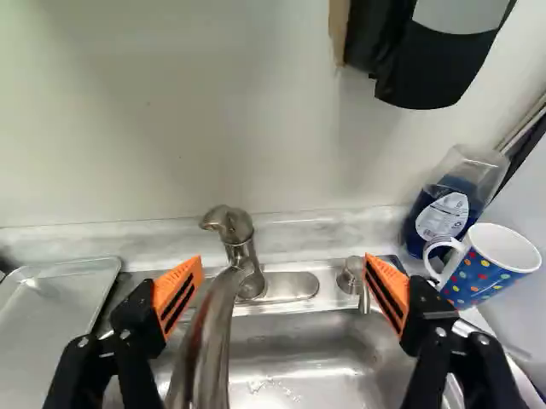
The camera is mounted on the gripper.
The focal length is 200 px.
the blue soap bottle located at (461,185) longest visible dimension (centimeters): 21.1
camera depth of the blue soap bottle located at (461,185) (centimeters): 29.3
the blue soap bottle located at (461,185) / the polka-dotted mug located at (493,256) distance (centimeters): 10.8
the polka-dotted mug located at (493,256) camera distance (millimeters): 279
